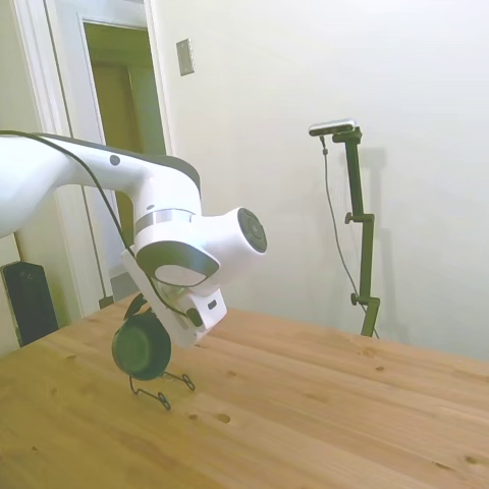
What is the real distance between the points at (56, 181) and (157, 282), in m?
0.255
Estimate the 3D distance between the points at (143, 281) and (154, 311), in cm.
5.8
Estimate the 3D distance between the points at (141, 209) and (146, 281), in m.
0.185
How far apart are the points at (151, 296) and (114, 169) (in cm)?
24.6
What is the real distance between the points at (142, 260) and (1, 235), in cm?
16.2
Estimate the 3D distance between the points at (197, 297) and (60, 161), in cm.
27.6
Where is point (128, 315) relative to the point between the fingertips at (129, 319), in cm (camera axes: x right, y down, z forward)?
0.2, -1.1, -2.1
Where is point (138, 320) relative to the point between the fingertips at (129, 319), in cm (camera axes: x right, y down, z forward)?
2.1, -0.4, -3.2
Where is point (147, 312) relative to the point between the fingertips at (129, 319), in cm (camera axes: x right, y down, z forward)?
4.0, -2.3, -5.4
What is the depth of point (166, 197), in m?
0.523
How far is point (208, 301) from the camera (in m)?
0.628
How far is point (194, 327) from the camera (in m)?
0.634
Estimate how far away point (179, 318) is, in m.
0.663
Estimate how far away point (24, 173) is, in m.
0.409
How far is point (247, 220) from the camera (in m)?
0.533
